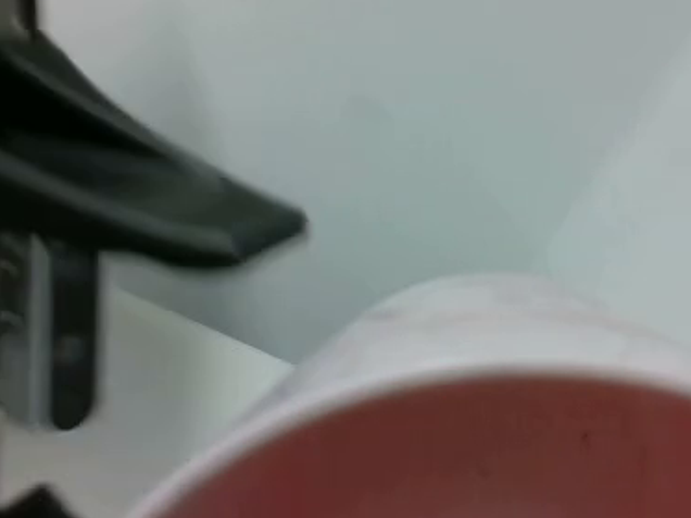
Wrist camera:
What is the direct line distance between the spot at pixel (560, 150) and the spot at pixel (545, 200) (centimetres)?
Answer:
5.3 cm.
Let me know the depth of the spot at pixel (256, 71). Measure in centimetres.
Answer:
101.4 cm.
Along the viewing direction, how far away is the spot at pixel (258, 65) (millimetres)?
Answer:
1011 mm.
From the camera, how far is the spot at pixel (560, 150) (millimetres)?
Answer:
1045 mm.
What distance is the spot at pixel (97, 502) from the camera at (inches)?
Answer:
35.2 in.
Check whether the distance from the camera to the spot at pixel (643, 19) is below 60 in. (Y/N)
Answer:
Y.
